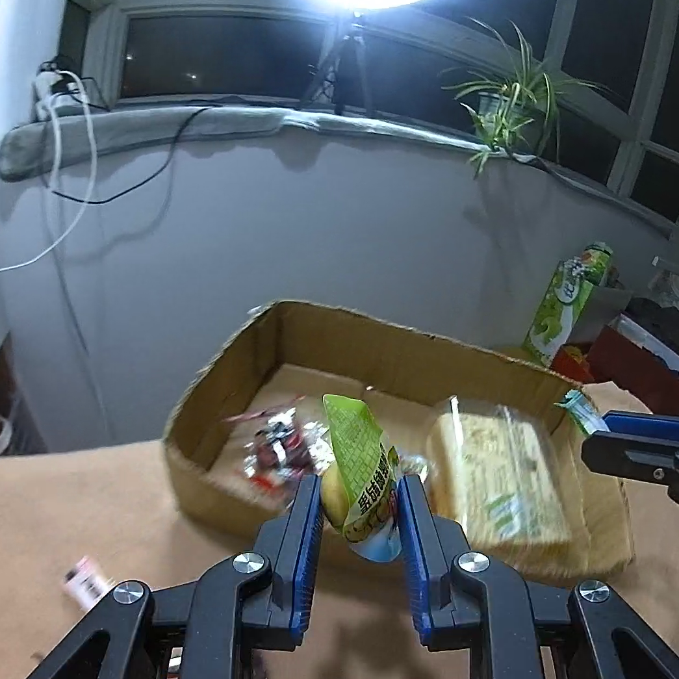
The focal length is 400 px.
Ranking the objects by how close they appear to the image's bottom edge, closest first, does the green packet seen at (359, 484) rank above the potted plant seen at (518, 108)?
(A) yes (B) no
(A) yes
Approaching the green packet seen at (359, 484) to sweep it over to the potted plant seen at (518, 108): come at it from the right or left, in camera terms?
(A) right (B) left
(B) left
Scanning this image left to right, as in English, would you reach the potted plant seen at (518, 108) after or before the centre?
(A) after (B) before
(A) after
